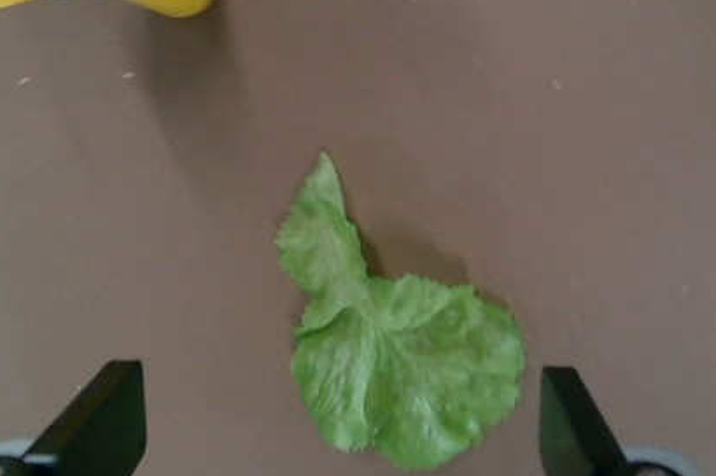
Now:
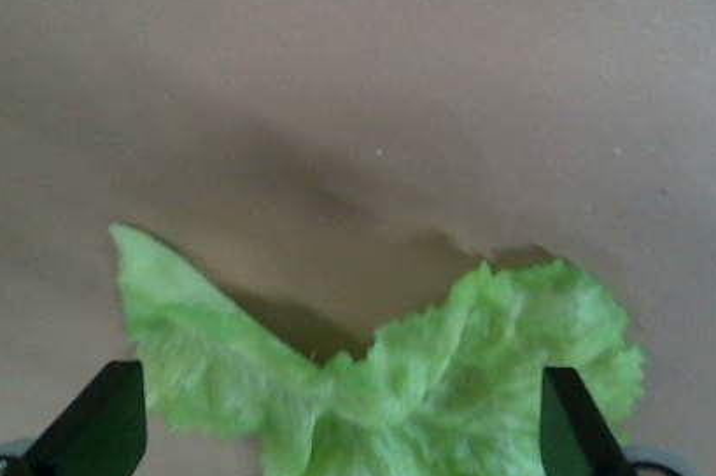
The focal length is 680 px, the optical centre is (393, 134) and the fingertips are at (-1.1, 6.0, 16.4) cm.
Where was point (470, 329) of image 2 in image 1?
[444, 315]
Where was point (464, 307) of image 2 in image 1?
[450, 298]
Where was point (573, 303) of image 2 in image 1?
[502, 339]
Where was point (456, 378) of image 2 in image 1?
[421, 337]
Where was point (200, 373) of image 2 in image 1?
[309, 246]
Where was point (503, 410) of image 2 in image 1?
[433, 369]
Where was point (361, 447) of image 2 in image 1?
[355, 336]
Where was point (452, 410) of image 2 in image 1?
[409, 351]
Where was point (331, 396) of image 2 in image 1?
[361, 299]
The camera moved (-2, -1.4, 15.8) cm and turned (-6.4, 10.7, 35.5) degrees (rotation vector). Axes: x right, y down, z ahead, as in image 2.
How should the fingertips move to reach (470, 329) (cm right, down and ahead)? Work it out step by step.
In image 1: (444, 315)
Lens distortion: small
Corrected for the turn = (444, 315) rotated by (6.4, -10.7, -35.5) degrees = (395, 215)
Shift in y = 215 - 329 = -114 px
Pixels from centre = 215 - 134 = 81 px
Depth = (focal length * move down - pixels from centre * move ahead) / shift = (680 * (-1.4) - 81 * 15.8) / (-114) = (-952 - 1279.8) / (-114) = -2231.8 / (-114) = 19.6 cm
Right of the camera = (x - centre x) * depth / focal length = (470 - 393) * 19.6 / 680 = 2.2 cm
Down from the camera = (y - centre y) * depth / focal length = (329 - 134) * 19.6 / 680 = 5.6 cm
Offset = (right, down, depth) - fingertips = (2.2, 5.6, 19.6) - (-1.1, 6.0, 16.4) = (3.3, -0.4, 3.2) cm
Would the fingertips close on that exact spot? no
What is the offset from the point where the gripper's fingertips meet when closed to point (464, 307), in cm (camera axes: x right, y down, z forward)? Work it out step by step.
In image 1: (450, 298)
Lens distortion: small
Corrected for the turn = (450, 298) rotated by (6.4, -10.7, -35.5) degrees = (391, 199)
Shift in y = 199 - 307 = -108 px
Pixels from centre = 199 - 134 = 65 px
Depth = (focal length * move down - pixels from centre * move ahead) / shift = (680 * (-1.4) - 65 * 15.8) / (-108) = (-952 - 1027) / (-108) = -1979 / (-108) = 18.3 cm
Right of the camera = (x - centre x) * depth / focal length = (464 - 393) * 18.3 / 680 = 1.9 cm
Down from the camera = (y - centre y) * depth / focal length = (307 - 134) * 18.3 / 680 = 4.7 cm
Offset = (right, down, depth) - fingertips = (1.9, 4.7, 18.3) - (-1.1, 6.0, 16.4) = (3.0, -1.3, 1.9) cm
Would the fingertips close on that exact spot? no
